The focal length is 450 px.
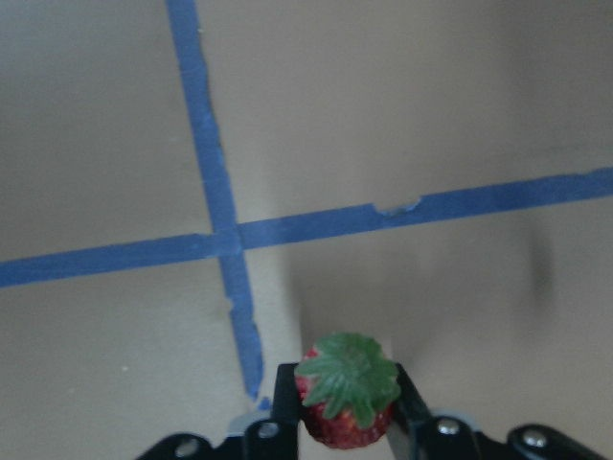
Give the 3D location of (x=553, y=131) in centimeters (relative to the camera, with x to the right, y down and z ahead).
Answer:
(8.4, -3.4, 15.2)

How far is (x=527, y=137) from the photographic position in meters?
0.15

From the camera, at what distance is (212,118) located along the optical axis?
15.8 centimetres

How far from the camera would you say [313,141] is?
157mm

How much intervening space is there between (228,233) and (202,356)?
0.05 m

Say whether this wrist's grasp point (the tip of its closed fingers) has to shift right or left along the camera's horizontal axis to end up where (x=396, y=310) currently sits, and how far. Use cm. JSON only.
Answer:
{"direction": "right", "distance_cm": 2.1}

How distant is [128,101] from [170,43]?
0.082ft

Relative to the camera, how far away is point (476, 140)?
15.4cm

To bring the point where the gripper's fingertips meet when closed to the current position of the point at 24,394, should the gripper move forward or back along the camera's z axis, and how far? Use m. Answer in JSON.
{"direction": "forward", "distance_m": 0.021}

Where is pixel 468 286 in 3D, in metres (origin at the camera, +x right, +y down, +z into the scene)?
(0.059, 0.020, 0.163)

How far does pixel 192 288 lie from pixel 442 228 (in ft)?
0.31

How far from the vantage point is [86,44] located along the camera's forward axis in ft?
0.51

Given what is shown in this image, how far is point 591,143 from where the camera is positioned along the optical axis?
152mm

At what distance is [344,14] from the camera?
14.9cm

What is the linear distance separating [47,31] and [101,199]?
61mm

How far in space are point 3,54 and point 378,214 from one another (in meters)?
0.15

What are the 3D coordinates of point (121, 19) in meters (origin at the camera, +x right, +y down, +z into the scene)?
(-0.065, -0.073, 0.154)

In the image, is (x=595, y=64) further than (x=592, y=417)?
No

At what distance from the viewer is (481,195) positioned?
15.7 cm

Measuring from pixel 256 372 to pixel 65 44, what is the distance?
139 millimetres

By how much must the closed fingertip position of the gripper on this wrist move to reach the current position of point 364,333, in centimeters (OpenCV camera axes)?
(0.9, -1.9, 0.8)

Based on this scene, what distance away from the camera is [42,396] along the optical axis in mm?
181

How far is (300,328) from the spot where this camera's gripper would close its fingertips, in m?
0.03
